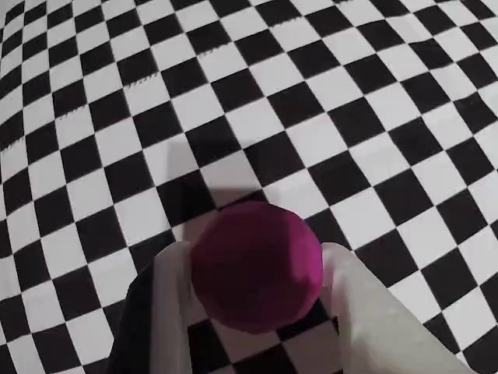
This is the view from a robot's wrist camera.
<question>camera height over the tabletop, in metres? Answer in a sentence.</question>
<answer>It's 0.160 m up.</answer>
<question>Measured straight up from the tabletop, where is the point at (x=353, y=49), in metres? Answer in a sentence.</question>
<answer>Its height is 0.000 m.</answer>
